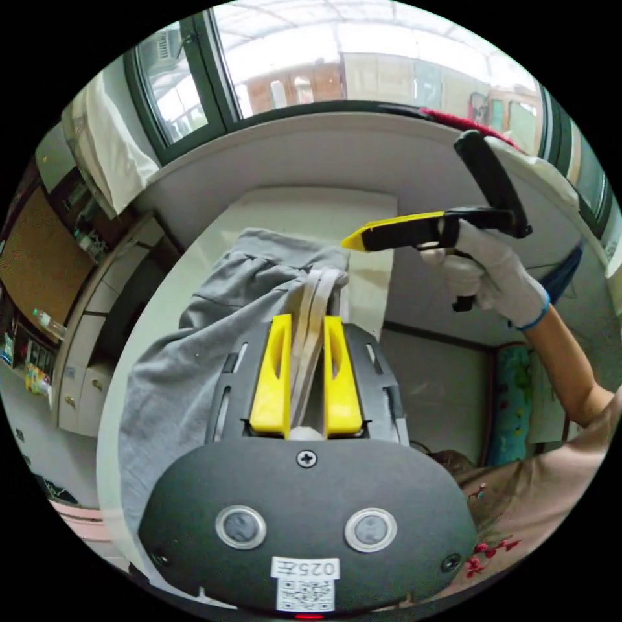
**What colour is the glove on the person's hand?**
White

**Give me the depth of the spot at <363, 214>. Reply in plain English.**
33.1 cm.

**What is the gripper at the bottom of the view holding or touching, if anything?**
It has part of the gray pants, near the light drawstring or strip, between its jaws.

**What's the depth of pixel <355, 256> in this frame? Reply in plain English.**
It's 27.3 cm away.

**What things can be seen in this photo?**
There are gray pants on a pale board, a gripper, a gloved hand with a second gripper-like tool, windows, and cabinets.

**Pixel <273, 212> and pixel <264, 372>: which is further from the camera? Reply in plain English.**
Probably pixel <273, 212>.

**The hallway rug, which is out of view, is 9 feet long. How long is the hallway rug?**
The hallway rug is 9 feet long.

